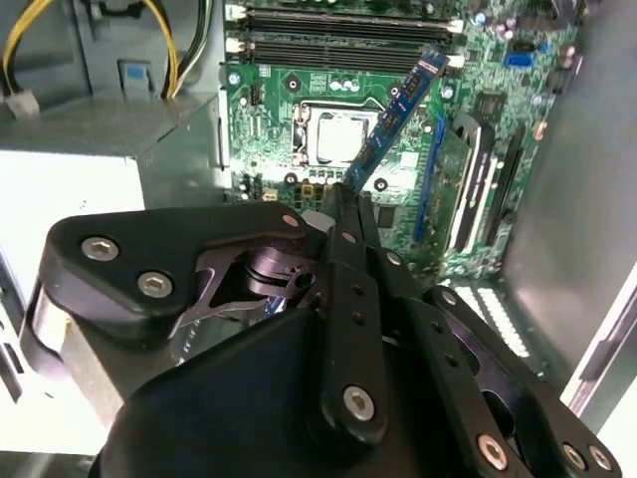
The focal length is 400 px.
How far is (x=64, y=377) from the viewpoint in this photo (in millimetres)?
82

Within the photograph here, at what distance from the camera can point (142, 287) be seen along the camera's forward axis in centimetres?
7.2

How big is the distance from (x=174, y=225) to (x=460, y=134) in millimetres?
227

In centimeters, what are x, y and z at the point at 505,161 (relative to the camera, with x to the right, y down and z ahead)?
(14.9, -5.9, 31.1)

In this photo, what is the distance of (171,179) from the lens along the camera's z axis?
0.716 ft

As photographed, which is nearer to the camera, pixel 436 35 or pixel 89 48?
pixel 436 35

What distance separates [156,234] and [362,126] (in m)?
0.240

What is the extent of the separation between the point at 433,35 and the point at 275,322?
0.825ft

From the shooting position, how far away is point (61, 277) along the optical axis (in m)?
0.070

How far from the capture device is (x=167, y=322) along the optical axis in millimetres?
71

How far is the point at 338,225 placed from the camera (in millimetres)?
128

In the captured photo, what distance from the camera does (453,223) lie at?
0.265 metres

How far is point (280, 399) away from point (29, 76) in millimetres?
268

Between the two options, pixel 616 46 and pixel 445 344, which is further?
pixel 616 46

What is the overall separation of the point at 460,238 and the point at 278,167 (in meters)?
0.152

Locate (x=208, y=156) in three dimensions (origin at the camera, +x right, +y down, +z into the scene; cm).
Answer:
(-8.0, -5.8, 29.0)

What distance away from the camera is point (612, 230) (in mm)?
227

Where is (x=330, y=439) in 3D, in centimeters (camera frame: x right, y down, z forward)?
(0.2, 3.1, 6.0)

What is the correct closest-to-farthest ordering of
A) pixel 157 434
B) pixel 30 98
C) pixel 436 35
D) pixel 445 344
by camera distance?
pixel 157 434
pixel 445 344
pixel 30 98
pixel 436 35

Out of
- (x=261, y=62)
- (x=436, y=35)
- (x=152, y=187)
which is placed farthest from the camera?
(x=261, y=62)

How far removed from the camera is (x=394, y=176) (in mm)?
325

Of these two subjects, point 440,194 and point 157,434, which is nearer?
point 157,434

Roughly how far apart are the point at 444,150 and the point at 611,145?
99 mm
